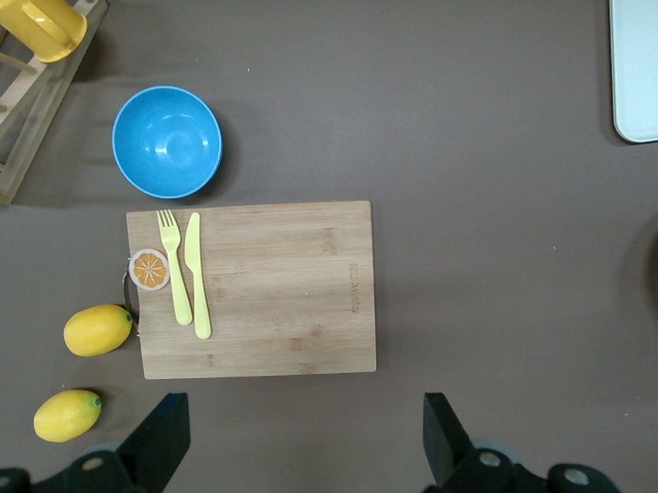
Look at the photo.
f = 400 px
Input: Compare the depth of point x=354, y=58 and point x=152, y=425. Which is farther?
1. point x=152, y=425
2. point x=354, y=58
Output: 2
